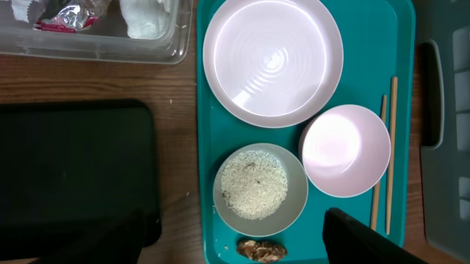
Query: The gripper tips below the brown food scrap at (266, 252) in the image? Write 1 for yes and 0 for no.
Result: 0
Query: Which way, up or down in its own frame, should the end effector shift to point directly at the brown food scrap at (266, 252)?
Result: down
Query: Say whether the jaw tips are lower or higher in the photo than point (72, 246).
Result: higher
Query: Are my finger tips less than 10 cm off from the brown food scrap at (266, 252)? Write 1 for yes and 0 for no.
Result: 0
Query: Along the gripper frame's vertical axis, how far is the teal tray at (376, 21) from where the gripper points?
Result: 6.6 cm up
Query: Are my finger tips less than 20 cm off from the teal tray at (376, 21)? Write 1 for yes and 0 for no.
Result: 0
